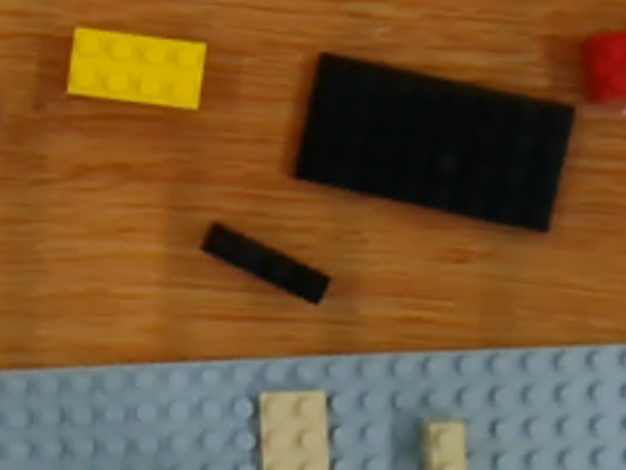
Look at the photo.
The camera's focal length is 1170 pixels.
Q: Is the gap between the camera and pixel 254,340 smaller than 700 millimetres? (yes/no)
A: yes
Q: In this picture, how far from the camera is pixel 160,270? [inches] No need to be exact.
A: 12 inches
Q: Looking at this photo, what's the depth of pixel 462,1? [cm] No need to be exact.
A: 30 centimetres
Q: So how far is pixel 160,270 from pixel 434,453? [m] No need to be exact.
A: 0.08 metres
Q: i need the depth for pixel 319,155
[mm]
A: 292 millimetres
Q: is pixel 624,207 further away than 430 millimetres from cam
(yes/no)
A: no
